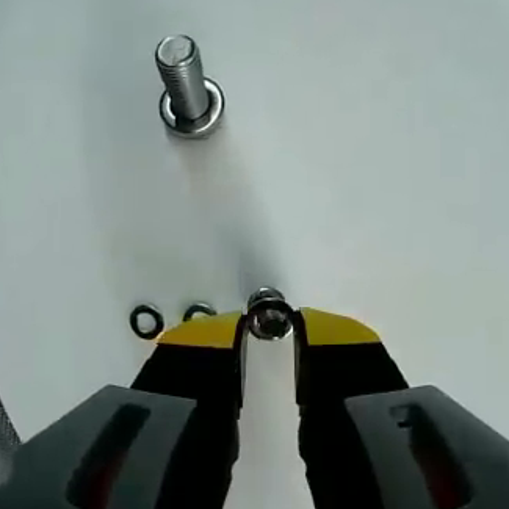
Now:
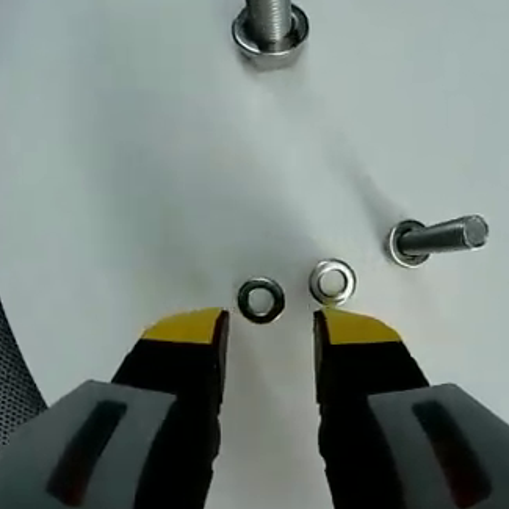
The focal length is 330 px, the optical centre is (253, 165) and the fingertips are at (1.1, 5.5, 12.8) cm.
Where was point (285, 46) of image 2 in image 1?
[200, 124]
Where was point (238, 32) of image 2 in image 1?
[165, 104]
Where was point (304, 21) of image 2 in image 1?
[221, 101]
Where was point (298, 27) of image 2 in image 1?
[214, 107]
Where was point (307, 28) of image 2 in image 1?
[226, 110]
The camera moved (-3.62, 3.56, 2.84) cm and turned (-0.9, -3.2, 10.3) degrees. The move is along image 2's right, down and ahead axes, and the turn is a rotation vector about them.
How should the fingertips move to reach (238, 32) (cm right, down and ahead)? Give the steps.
Match in image 1: (165, 104)
Lens distortion: small
Without the rotation = (165, 104) rotated by (0.9, 3.2, -10.3) degrees = (174, 114)
Shift in y = 114 − 32 = 82 px
Pixels from centre = 114 − 165 = -51 px
Depth = (focal length × move down − pixels from centre × move ahead) ÷ shift = (330 × 3.56 − (-51) × 2.84) ÷ 82 = (1174.8 − (-144.84)) ÷ 82 = 1319.64 ÷ 82 = 16.1 cm
Right of the camera ≈ -0.7 cm
Down from the camera ≈ -6.9 cm
From the fingertips = (right, down, depth) − fingertips = (-0.7, -6.9, 16.1) − (1.1, 5.5, 12.8) = (-1.8, -12.4, 3.3) cm
Is that point where the fingertips would close? no
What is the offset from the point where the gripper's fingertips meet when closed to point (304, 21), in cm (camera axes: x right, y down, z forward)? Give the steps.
Match in image 1: (221, 101)
Lens distortion: too large to triangulate
Depth by eye ≈ 14.7 cm
Right of the camera ≈ 2.5 cm
Down from the camera ≈ -7.0 cm
From the fingertips = (right, down, depth) − fingertips = (2.5, -7.0, 14.7) − (1.1, 5.5, 12.8) = (1.4, -12.5, 1.9) cm
Is that point where the fingertips would close? no
